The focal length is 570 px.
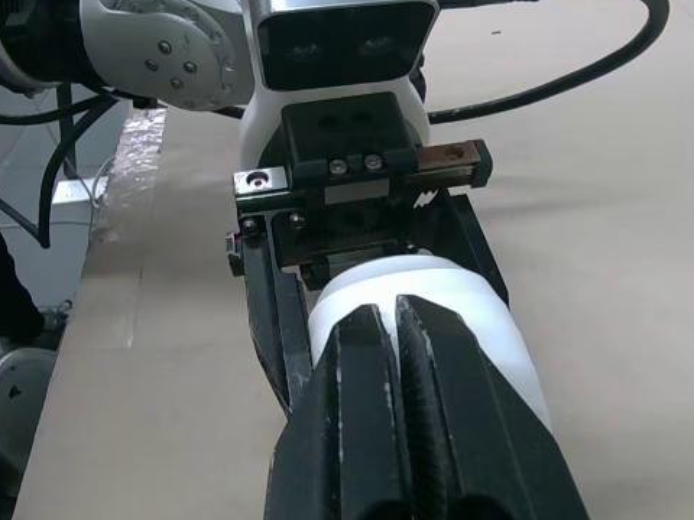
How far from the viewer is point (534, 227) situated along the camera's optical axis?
0.850 ft

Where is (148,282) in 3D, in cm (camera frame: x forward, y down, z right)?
(25.4, 1.0, -9.0)

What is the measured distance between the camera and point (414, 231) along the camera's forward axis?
0.178 m

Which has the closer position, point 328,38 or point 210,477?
point 328,38

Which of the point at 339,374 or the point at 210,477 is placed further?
the point at 210,477

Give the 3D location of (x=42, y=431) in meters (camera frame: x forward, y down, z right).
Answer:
(0.209, 0.065, -0.115)

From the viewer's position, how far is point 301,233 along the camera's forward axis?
167 mm

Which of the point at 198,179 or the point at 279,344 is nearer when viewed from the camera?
the point at 279,344

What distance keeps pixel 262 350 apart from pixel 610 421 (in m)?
0.131

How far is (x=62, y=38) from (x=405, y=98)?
0.155 meters

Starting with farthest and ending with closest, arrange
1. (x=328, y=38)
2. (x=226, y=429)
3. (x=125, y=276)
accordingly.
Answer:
(x=125, y=276) → (x=226, y=429) → (x=328, y=38)

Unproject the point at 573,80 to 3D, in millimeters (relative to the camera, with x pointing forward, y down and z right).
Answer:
(199, -63, 79)

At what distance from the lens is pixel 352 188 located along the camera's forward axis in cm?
15.6

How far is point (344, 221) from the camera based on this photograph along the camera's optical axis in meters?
0.169

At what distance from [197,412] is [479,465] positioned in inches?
6.63

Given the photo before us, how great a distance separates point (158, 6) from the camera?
8.23 inches

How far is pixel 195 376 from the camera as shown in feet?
0.723

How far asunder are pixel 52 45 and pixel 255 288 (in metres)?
0.160

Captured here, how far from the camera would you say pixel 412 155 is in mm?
154

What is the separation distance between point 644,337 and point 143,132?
28.0 centimetres

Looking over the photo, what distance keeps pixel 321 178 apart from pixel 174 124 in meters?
0.214

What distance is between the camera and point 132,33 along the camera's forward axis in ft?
0.712

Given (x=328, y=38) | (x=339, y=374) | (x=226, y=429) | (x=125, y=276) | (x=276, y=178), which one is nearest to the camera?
(x=339, y=374)
